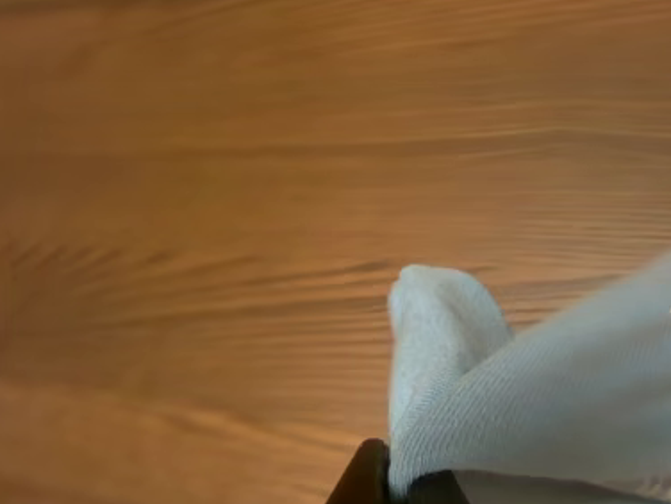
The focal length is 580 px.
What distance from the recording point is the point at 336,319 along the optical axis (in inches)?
16.35

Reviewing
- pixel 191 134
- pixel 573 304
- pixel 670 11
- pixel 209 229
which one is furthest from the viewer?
pixel 191 134

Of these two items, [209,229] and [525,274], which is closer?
[525,274]

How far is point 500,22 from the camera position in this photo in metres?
0.436

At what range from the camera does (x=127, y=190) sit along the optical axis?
0.526 metres

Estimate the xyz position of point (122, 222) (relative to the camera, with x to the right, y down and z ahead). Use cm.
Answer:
(-18.0, -2.5, 51.7)

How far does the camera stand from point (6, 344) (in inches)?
20.65

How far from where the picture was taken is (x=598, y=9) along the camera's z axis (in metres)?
0.408

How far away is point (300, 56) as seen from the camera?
499mm

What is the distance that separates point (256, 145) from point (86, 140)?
18.2cm

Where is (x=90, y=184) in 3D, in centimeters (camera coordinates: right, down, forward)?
(-21.7, -6.0, 54.4)

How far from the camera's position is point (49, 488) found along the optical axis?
465mm

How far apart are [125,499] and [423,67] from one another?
39.4 cm

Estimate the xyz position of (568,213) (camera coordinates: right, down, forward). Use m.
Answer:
(0.156, -0.026, 0.374)

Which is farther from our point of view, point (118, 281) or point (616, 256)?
point (118, 281)

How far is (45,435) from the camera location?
0.481m

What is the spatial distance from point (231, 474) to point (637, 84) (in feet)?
1.286

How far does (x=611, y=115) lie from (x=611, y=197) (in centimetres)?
6.1

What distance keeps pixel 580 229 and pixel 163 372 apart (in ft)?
1.061

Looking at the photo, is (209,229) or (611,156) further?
(209,229)

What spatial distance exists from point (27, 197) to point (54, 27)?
191 mm

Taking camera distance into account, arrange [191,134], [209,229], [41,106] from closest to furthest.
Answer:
[209,229], [191,134], [41,106]

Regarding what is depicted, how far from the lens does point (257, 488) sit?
40.1cm
